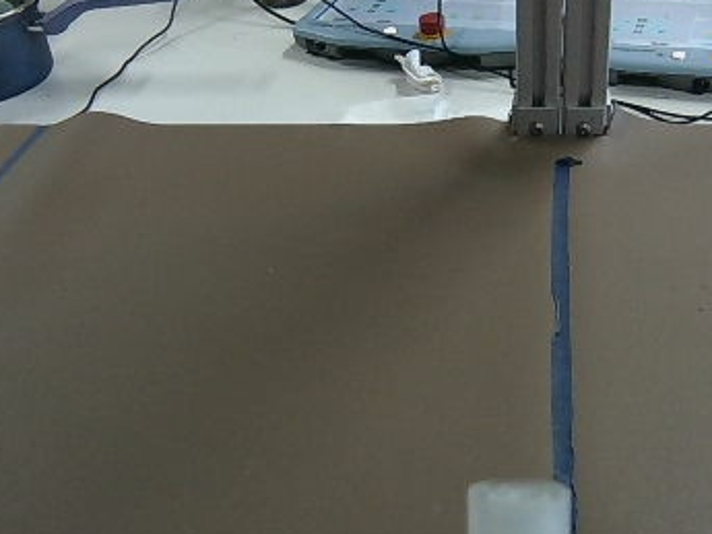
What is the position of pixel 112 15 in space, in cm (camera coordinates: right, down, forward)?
(-31.3, -32.6, 125.6)

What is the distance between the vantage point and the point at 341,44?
1.053 meters

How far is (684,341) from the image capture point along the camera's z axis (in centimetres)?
48.1

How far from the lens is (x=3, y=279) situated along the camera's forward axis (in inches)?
23.44

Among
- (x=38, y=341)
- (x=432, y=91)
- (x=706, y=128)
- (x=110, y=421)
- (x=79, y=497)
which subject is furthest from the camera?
(x=432, y=91)

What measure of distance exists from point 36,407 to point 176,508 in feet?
0.364

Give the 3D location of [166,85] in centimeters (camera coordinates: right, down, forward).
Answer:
(-20.5, -19.8, 105.5)

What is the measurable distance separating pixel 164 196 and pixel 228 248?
0.279 feet

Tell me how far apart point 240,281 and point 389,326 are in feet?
0.332

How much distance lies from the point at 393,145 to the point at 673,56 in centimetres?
40.5

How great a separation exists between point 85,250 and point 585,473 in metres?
0.347

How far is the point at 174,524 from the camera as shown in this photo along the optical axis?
16.64 inches

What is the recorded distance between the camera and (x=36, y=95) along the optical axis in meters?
1.066

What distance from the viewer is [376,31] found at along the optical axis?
1.055 meters

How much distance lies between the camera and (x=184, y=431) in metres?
0.469

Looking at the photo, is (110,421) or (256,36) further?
(256,36)

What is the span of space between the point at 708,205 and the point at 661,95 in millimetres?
374

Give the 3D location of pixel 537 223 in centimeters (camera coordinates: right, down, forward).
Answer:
(11.2, -2.7, 58.3)

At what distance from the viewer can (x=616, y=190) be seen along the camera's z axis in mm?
605

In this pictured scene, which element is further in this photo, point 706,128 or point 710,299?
point 706,128

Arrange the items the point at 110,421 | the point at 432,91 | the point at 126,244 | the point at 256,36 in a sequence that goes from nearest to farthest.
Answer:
the point at 110,421
the point at 126,244
the point at 432,91
the point at 256,36

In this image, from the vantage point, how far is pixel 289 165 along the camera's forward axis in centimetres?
67.4

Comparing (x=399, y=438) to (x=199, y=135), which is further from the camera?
(x=199, y=135)
